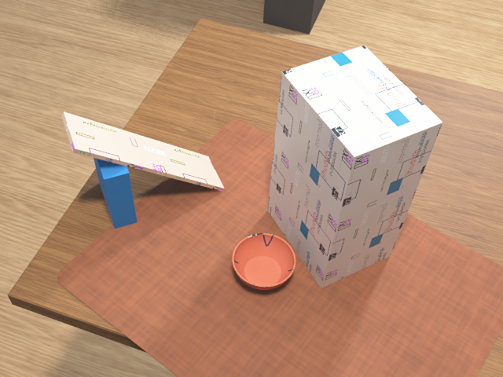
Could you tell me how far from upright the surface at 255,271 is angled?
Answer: Around 90 deg.
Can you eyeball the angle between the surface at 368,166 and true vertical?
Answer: Around 0 deg.
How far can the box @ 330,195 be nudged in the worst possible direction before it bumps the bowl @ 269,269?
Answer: Around 0.6 inches.
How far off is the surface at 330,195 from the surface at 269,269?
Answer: Around 7.1 inches.
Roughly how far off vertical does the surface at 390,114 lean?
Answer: Around 90 deg.
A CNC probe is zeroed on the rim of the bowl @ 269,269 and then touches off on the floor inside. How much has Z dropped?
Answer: Around 1.2 inches.
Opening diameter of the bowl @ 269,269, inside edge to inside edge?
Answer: Around 3.1 inches.
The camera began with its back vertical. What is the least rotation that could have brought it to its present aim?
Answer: Around 50 deg.
